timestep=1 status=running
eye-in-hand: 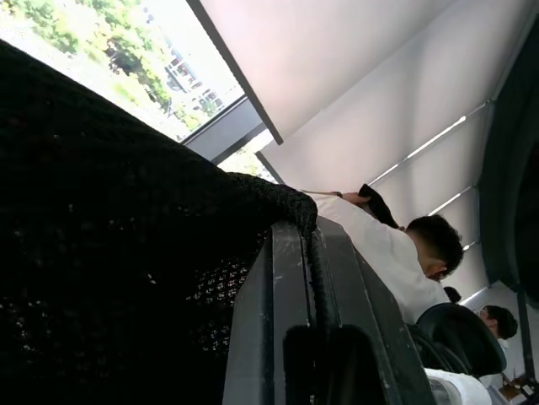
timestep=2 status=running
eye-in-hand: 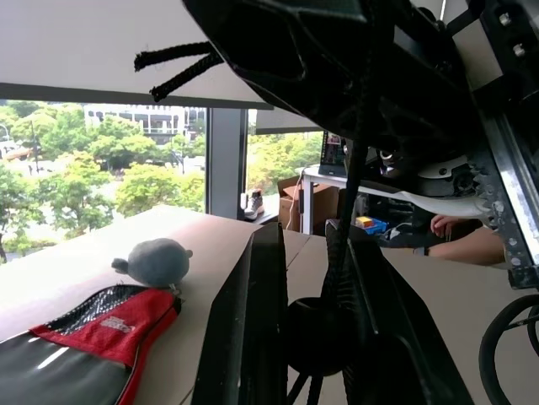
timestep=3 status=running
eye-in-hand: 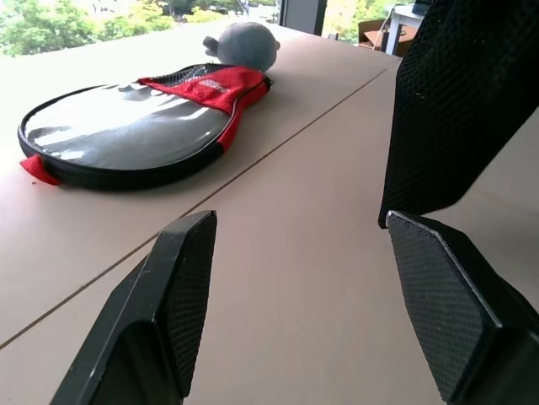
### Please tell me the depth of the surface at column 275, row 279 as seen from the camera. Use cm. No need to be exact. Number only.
21

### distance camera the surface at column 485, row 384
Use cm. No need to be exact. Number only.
6

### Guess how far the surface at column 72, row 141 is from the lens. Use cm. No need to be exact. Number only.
26

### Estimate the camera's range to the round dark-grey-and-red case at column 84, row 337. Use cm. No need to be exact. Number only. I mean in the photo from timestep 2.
31

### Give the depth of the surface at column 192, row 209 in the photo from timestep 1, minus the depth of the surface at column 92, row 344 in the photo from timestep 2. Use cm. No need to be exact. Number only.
-19

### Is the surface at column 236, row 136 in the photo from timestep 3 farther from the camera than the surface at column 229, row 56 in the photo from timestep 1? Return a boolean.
False

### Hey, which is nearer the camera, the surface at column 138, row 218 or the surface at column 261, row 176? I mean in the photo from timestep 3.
surface at column 138, row 218

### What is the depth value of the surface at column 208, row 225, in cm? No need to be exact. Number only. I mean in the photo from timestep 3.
9

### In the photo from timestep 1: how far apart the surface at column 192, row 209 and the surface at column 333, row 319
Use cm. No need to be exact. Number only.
7

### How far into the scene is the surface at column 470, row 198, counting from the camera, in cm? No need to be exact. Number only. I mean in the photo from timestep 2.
12

